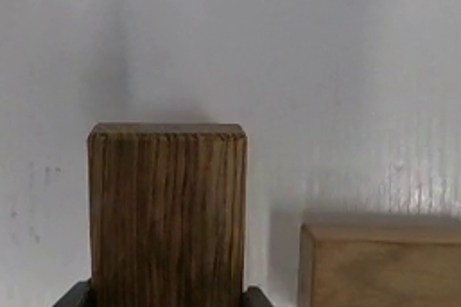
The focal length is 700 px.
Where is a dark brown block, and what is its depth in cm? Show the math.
Pixel: (167, 239)
Edges: (92, 270), (243, 270)
Apparent size = 243 - 92 = 151 px
True size ~ 2.9 cm
Distance from the camera = focal length * true size / apparent size = 700 * 2.9 / 151 = 13.4 cm
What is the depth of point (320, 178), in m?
0.228
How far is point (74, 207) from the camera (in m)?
0.230
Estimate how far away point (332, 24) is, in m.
0.220
